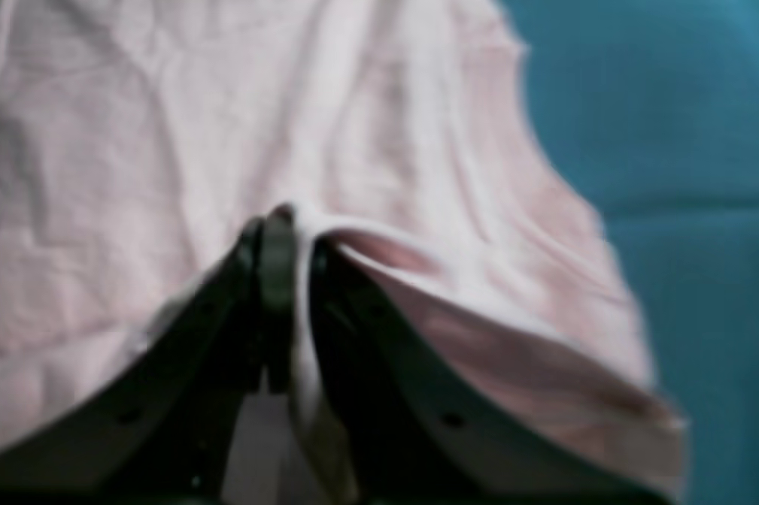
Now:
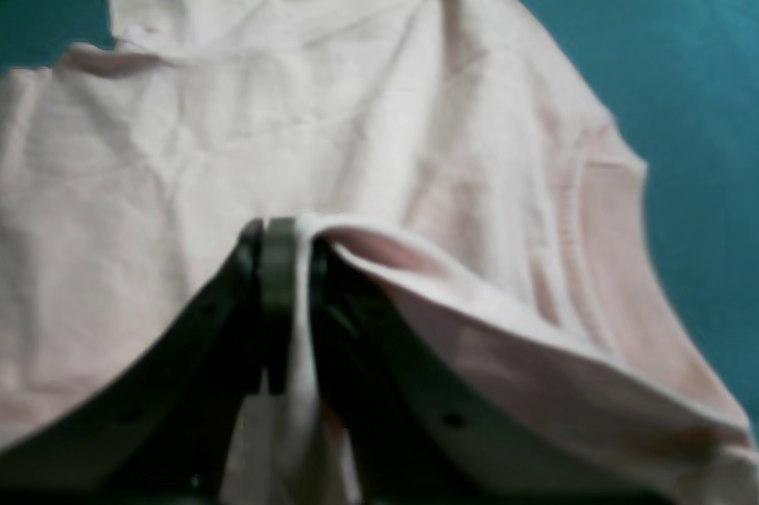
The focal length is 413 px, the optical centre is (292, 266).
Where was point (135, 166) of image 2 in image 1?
[119, 63]
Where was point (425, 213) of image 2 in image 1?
[362, 91]
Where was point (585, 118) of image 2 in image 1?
[481, 13]
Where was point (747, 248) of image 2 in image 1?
[584, 106]
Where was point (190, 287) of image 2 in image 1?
[176, 156]
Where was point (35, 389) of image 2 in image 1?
[49, 242]
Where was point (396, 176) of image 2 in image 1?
[341, 64]
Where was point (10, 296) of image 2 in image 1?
[15, 175]
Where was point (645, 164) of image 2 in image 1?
[522, 46]
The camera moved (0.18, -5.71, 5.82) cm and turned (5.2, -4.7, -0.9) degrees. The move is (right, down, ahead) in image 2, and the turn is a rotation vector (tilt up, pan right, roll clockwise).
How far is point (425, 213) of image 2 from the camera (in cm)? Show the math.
In image 1: (362, 91)
Lens distortion: small
Corrected for the turn = (362, 91) rotated by (-5.2, 4.7, 0.9) degrees = (397, 132)
Parallax in y = 132 - 213 = -81 px
Pixels from centre = 132 - 266 = -134 px
Depth = (focal length × move down - pixels from centre × move ahead) / parallax = (413 × (-5.71) - (-134) × 5.82) / (-81) = (-2358.23 - (-779.88)) / (-81) = -1578.35 / (-81) = 19.5 cm
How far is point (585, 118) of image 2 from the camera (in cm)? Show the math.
In image 1: (481, 13)
Lens distortion: small
Corrected for the turn = (481, 13) rotated by (-5.2, 4.7, 0.9) degrees = (517, 56)
Parallax in x = 517 - 585 = -68 px
Pixels from centre = 517 - 292 = 225 px
Depth = (focal length × move right - pixels from centre × move ahead) / parallax = (413 × 0.18 - 225 × 5.82) / (-68) = (74.34 - 1309.5) / (-68) = -1235.16 / (-68) = 18.2 cm
